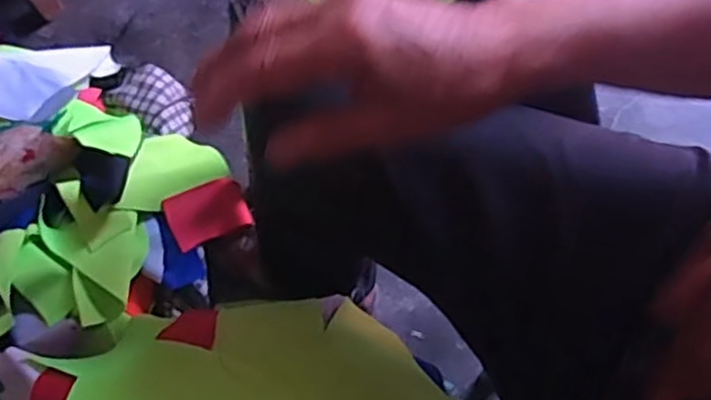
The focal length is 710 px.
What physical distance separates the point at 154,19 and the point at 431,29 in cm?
82.0

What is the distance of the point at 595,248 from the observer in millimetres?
413

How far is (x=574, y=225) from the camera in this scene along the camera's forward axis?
0.418 meters

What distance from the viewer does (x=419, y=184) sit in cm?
43.1

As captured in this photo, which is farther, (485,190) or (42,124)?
(42,124)

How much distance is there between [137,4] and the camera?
3.428 ft

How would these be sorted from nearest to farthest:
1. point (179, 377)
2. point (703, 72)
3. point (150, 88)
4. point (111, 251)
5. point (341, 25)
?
point (341, 25) → point (703, 72) → point (179, 377) → point (111, 251) → point (150, 88)

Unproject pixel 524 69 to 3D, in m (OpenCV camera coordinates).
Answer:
(0.074, -0.057, 0.311)

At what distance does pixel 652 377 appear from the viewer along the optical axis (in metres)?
0.357

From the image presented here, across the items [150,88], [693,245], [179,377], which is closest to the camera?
[693,245]

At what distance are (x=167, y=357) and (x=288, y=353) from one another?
8.9 cm

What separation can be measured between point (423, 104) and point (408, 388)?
294 mm

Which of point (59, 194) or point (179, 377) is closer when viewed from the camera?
point (179, 377)

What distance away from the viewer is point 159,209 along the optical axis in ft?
2.596

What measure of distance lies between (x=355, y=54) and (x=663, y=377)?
0.225 metres

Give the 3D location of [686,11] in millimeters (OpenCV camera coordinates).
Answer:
(155, -88, 330)

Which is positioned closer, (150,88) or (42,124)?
(42,124)

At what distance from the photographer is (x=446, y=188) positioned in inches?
16.95

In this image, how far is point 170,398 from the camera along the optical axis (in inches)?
19.48

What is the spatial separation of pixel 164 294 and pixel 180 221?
0.276 feet

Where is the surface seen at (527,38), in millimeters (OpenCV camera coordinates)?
(76, -71, 313)

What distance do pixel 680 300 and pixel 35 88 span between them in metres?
0.733

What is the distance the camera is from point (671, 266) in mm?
398
